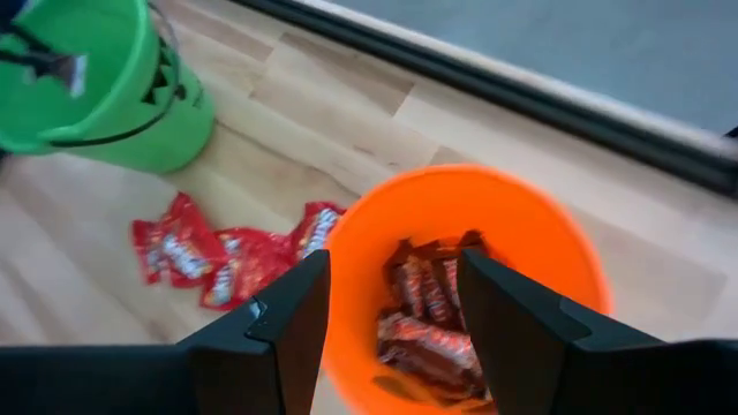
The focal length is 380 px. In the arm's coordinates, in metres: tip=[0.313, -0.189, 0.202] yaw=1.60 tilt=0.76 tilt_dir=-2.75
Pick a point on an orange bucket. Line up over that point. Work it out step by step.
Orange bucket: pixel (442, 201)
Where the gripper would land: (464, 310)
Gap right in the image ≈ -0.001 m
Gap up in the image ≈ 0.061 m
Image right, in the arm's axes = (cos(yaw), sin(yaw)) = (cos(1.60), sin(1.60)) = (-0.029, 1.000)
Image up, in the arm's axes = (-sin(yaw), cos(yaw)) = (-1.000, -0.029)
Move = gap right × image right + gap up × image up = -0.001 × (-0.029, 1.000) + 0.061 × (-1.000, -0.029) = (-0.061, -0.003) m
Goal = tip + move = (0.313, -0.189) + (-0.061, -0.003) = (0.252, -0.192) m
Distance to move = √((-0.061)² + (-0.003)²) = 0.061 m
Lined up to begin with (within 0.02 m)? 0.061 ≥ 0.02, so no
